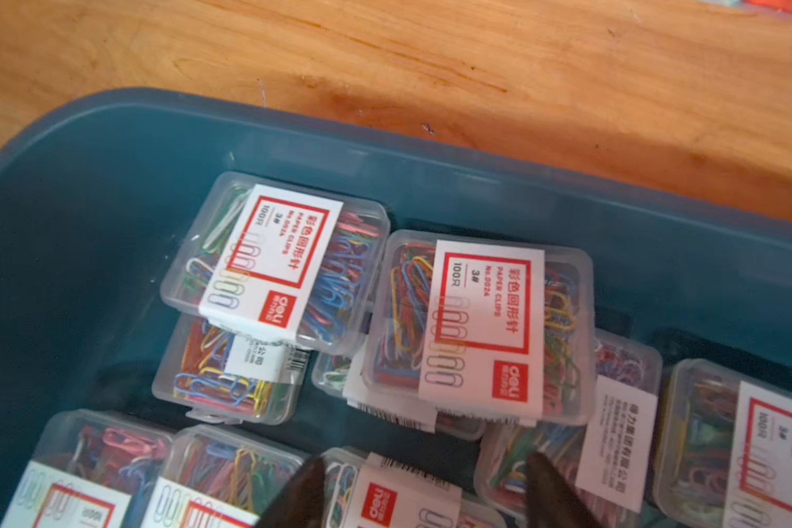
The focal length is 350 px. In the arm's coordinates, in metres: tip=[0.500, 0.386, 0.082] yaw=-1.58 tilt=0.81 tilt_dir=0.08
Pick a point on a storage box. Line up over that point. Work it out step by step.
Storage box: at (98, 146)
Where the gripper would land: (441, 452)
Offset right in the image ~ -0.122 m
Offset up in the image ~ 0.100 m
Image right, in the arm's axes = (cos(yaw), sin(yaw)) = (cos(-1.58), sin(-1.58)) = (-0.009, -1.000)
Image up, in the arm's axes = (-sin(yaw), cos(yaw)) = (1.000, -0.009)
Move = offset right * image right + offset up * image up = -0.122 * (-0.009, -1.000) + 0.100 * (1.000, -0.009) = (0.101, 0.121) m
Goal = tip + move = (0.500, 0.386) + (0.101, 0.121) = (0.601, 0.507) m
Distance to move = sqrt(0.101**2 + 0.121**2) = 0.158 m
Lined up before moving (within 0.02 m)? 0.158 >= 0.02, so no
